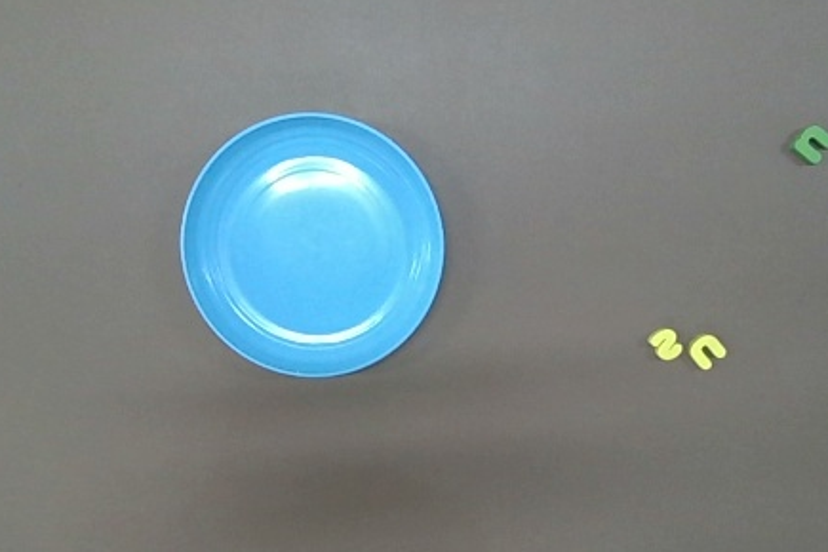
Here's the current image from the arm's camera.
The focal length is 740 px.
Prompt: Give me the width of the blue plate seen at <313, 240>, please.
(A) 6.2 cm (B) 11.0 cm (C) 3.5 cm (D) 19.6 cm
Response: D

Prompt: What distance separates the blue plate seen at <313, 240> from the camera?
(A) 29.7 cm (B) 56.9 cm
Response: B

